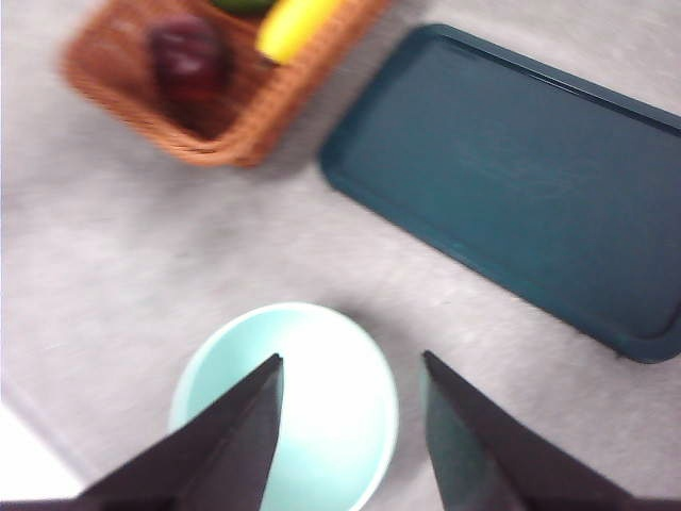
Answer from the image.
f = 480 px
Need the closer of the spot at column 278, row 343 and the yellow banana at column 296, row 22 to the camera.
spot at column 278, row 343

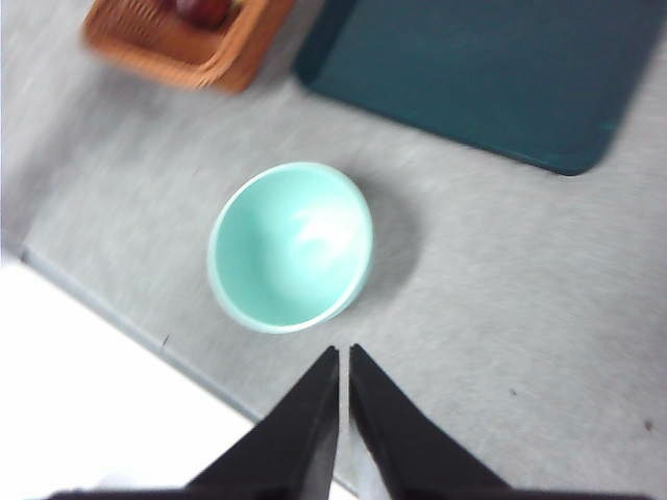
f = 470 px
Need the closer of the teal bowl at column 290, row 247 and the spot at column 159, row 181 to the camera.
teal bowl at column 290, row 247

